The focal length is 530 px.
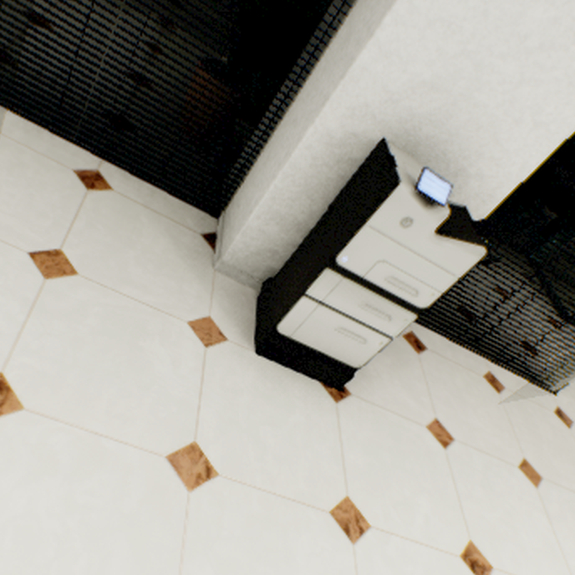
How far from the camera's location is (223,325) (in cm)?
262

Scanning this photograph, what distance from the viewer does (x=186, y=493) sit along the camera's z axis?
72.0 inches

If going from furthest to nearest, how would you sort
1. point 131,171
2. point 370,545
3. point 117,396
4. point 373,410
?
point 131,171, point 373,410, point 370,545, point 117,396

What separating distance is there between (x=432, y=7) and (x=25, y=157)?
1925mm

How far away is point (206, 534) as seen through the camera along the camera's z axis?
1.76m

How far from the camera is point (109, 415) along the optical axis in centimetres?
188

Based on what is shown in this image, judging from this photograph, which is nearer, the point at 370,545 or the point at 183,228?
the point at 370,545

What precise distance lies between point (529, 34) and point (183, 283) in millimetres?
1768

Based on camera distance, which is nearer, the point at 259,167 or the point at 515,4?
the point at 515,4

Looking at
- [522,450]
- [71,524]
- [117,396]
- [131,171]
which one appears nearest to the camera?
[71,524]

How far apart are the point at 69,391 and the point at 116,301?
0.56 meters

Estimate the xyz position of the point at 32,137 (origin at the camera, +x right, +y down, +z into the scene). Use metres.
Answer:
(-1.34, -0.77, 2.80)

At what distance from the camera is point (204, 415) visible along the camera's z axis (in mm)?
2141

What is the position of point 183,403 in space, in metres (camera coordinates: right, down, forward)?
(-0.43, 0.48, 2.12)

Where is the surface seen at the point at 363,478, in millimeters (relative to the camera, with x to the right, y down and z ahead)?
(346, 895, 2427)

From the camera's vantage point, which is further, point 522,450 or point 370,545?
point 522,450

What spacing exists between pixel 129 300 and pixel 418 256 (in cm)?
127

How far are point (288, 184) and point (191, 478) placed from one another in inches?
56.9

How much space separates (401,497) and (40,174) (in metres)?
2.35

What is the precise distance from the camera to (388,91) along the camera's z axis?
7.87 feet

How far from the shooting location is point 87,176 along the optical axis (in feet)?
9.31

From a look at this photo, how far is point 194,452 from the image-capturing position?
1982mm

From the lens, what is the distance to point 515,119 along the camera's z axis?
250 cm
